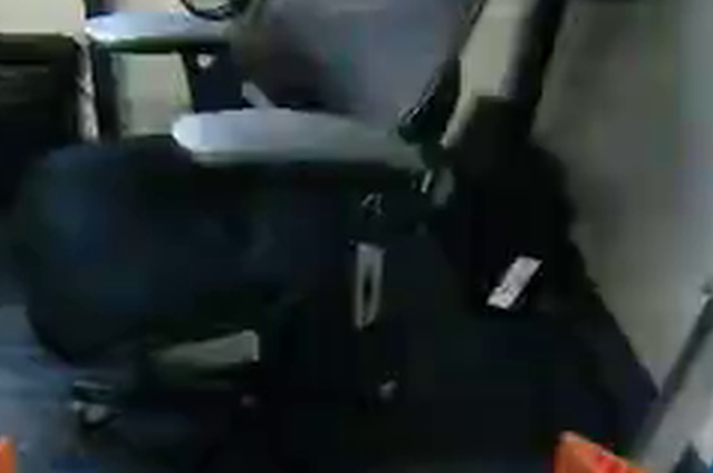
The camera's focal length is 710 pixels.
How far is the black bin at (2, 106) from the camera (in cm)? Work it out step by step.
Physical size ≈ 43.1 cm
Edge pixels: (2, 34), (2, 202)
Apparent size = 202 - 34 = 168 px
Distance = focal length × physical size / apparent size = 710 × 43.1 / 168 = 182.1 cm
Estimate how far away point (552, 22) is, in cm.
178.8
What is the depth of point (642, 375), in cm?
143.2
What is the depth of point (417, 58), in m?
0.800
